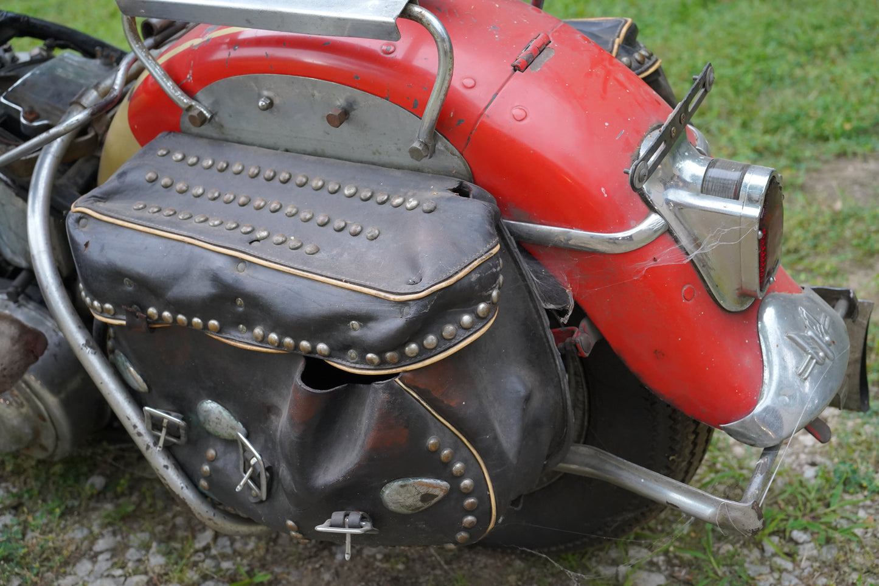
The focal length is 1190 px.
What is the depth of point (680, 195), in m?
1.02
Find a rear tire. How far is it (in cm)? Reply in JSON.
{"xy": [612, 434], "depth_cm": 122.5}
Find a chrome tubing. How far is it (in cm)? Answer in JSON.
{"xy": [98, 358], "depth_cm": 114.2}
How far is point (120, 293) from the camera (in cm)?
106.2
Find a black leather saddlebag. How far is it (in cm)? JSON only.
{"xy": [324, 338], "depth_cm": 97.9}
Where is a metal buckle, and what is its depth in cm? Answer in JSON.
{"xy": [252, 470], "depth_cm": 107.6}
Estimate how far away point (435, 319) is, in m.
0.96
